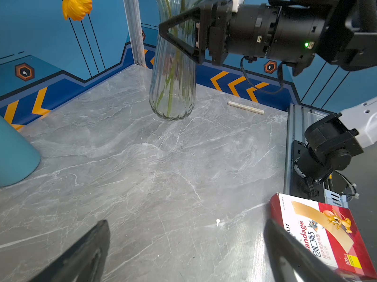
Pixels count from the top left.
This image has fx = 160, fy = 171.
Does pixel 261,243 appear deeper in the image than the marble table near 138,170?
No

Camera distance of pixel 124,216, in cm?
32.2 cm

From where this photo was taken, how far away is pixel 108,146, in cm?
43.1 cm

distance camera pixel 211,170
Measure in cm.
40.5 cm

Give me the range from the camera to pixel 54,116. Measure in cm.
49.3 cm

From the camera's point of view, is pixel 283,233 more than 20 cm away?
No

